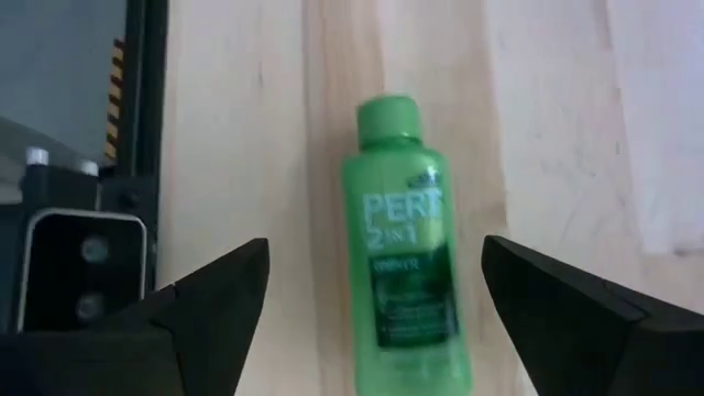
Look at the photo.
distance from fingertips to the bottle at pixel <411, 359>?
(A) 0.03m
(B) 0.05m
A
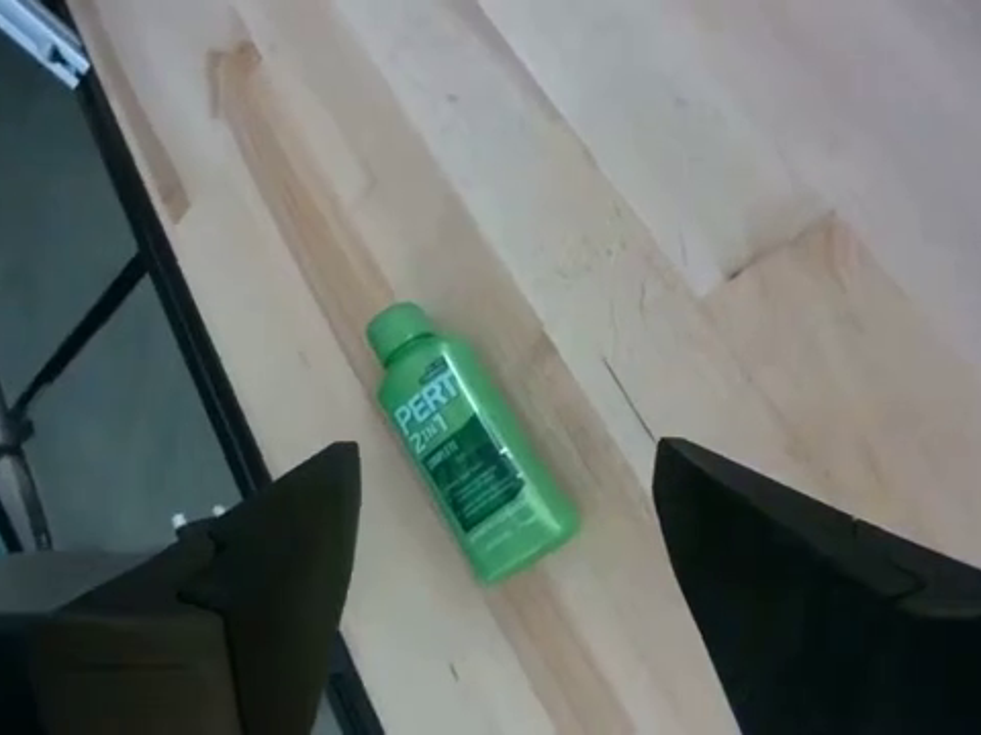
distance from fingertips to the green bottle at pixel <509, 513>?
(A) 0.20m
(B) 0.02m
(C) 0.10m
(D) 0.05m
C
